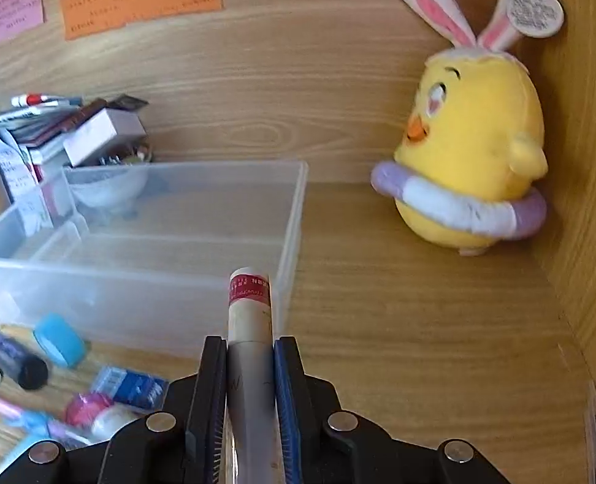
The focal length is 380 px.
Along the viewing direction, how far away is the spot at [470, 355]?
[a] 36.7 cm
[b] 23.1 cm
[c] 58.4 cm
[b]

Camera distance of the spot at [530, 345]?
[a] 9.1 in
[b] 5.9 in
[a]

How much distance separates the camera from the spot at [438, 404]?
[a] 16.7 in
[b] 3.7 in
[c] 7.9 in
[c]

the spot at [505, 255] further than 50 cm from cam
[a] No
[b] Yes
[a]

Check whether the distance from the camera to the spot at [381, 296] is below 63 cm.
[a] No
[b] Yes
[b]

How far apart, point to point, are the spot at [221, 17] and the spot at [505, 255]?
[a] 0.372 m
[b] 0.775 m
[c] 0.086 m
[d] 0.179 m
[a]

